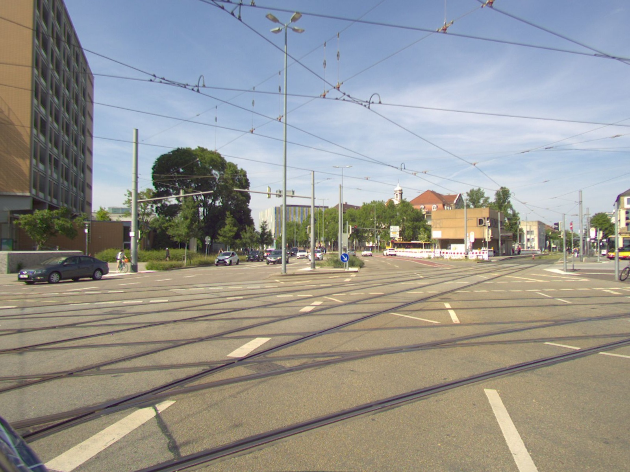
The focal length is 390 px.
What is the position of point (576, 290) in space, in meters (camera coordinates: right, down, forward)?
(8.97, 1.82, 13.47)

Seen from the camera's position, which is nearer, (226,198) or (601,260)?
(601,260)

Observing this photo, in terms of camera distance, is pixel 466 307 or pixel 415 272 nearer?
pixel 466 307

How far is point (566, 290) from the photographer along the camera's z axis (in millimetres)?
13743

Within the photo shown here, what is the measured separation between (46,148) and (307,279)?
50.2 metres

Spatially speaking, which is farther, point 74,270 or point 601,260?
point 601,260

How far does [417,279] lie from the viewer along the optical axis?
60.0ft

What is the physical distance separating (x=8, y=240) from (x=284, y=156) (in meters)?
37.5

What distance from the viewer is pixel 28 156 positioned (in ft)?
149

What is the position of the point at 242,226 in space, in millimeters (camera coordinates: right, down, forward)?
(-13708, -1721, 74373)

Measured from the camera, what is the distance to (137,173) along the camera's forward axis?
100 ft

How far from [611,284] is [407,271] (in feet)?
37.7

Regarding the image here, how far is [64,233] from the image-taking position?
4555cm

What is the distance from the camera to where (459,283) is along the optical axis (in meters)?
16.4

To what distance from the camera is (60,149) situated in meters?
58.9

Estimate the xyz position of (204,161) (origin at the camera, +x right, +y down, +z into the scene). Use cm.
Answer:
(-1971, -1299, 6999)

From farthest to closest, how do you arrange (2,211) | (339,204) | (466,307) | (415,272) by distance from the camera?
(2,211) > (339,204) > (415,272) > (466,307)

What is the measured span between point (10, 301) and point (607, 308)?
52.5 ft

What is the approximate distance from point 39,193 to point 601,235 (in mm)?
66201

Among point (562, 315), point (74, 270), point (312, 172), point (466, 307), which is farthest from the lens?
point (312, 172)

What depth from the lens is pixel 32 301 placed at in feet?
37.3

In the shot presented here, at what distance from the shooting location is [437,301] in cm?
1072

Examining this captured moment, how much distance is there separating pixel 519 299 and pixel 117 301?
11511 millimetres
